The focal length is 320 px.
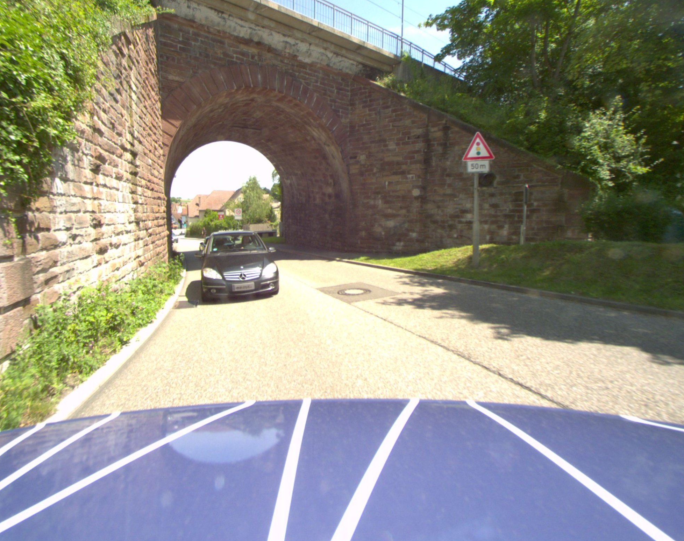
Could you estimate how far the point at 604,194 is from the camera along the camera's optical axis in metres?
11.5

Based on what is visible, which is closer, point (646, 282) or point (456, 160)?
point (646, 282)

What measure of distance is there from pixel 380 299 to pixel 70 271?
19.0ft

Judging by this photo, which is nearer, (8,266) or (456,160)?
(8,266)

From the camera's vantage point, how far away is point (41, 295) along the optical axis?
3.07 metres

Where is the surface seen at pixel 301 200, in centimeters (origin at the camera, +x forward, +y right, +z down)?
(2039, -272, -460)

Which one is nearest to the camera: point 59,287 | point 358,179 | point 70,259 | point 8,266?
point 8,266

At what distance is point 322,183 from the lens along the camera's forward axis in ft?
55.9

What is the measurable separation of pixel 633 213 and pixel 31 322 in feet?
35.2

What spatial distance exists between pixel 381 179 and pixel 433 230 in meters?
3.15

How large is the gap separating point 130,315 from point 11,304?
2.45 metres

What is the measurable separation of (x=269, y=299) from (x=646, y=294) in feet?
22.4

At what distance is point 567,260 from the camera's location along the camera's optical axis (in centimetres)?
767

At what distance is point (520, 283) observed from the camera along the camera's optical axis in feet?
25.3

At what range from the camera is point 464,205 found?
12.9 meters

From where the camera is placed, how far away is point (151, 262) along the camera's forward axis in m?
8.16

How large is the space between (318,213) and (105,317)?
14.6 meters

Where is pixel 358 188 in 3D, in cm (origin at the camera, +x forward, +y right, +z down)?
(1467, 70, -381)

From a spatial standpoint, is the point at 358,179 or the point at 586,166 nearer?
the point at 586,166

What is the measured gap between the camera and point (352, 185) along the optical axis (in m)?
14.8

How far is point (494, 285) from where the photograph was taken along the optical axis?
8.24m

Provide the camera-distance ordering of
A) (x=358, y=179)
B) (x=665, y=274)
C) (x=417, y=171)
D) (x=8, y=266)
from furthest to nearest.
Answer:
(x=358, y=179), (x=417, y=171), (x=665, y=274), (x=8, y=266)

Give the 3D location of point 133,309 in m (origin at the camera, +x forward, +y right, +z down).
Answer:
(5.08, -3.52, 0.66)
